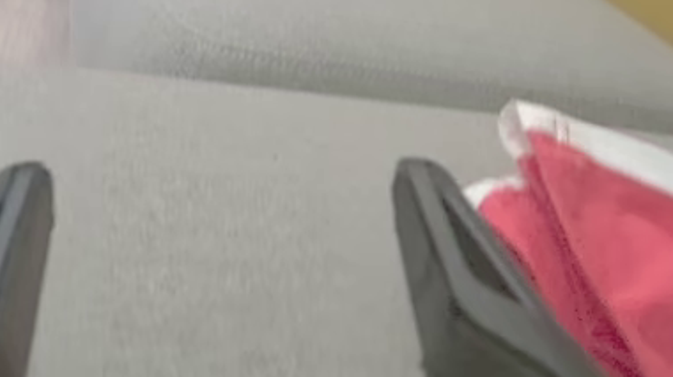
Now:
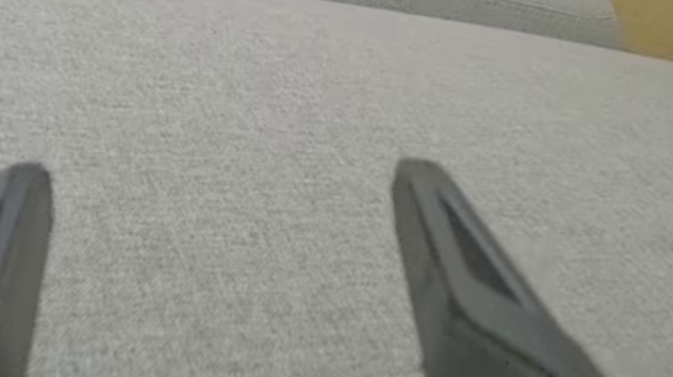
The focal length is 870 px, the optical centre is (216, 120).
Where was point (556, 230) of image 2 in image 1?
hidden
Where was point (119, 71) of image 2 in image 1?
[304, 159]
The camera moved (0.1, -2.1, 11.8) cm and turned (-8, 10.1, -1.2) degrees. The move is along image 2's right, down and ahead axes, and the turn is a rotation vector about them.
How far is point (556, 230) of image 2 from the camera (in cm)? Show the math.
In image 1: hidden, so can't triangulate
Estimated depth ≈ 24.8 cm
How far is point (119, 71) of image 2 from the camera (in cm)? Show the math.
In image 1: (304, 159)
Lens distortion: small
Without the rotation = (304, 159) rotated by (8, -10.1, 1.2) degrees = (150, 37)
Shift in y = 37 - 71 = -34 px
Pixels from centre = 37 - 120 = -83 px
Depth = (focal length · move down - pixels from centre · move ahead) / shift = (870 · (-2.1) - (-83) · 11.8) / (-34) = (-1827 - (-979.4)) / (-34) = -847.6 / (-34) = 24.9 cm
